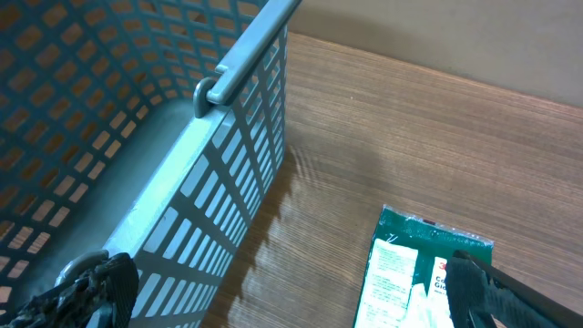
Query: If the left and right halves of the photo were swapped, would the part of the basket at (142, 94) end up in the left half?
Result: no
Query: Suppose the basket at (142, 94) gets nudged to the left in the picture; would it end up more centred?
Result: no
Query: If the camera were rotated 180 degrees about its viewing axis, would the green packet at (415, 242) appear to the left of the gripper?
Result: yes
